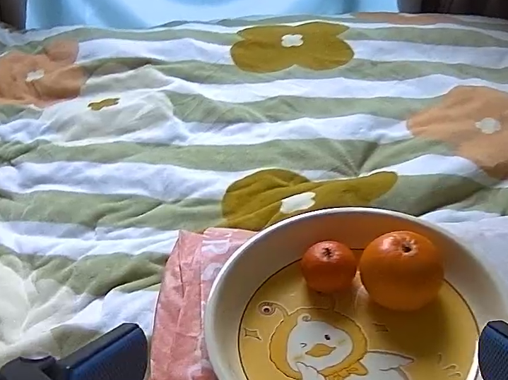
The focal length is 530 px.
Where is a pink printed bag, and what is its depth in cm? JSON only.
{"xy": [175, 354], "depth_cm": 32.1}
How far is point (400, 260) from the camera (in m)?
0.340
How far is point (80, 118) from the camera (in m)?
0.916
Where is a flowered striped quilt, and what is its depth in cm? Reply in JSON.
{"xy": [182, 142], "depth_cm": 86.9}
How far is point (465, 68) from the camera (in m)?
1.081
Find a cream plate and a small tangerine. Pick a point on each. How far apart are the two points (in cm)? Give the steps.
Cream plate: pixel (221, 311), depth ≈ 33.0 cm
Small tangerine: pixel (328, 266), depth ≈ 35.7 cm
Difference across the image ≈ 7.4 cm
Depth difference = 35.7 - 33.0 = 2.7 cm
Total distance = √(difference across the image² + depth difference²) = √(7.4² + 2.7²) = 7.9 cm
